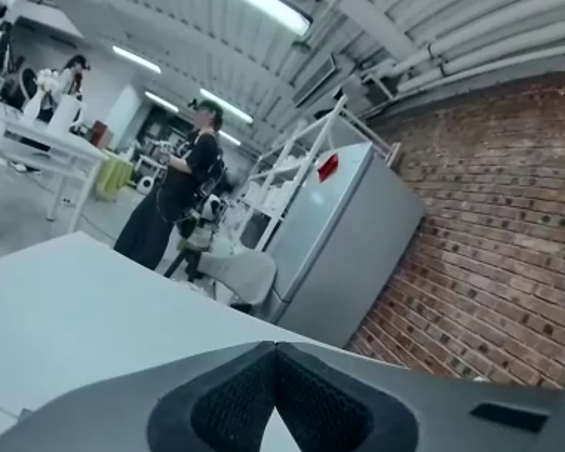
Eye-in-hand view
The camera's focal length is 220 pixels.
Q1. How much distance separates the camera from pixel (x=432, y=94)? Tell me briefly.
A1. Around 161.4 centimetres.

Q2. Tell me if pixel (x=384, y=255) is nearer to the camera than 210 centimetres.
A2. yep

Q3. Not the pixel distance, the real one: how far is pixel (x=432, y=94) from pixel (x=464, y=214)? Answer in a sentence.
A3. It's about 127.6 centimetres.

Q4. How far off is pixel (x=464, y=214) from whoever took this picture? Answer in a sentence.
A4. Its depth is about 103.2 centimetres.

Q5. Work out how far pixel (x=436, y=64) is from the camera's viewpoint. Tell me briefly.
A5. 130.7 centimetres.

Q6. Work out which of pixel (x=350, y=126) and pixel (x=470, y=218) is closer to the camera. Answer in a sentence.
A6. Pixel (x=470, y=218) is in front.

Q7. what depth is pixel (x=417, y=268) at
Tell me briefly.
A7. Estimated at 114.8 centimetres.

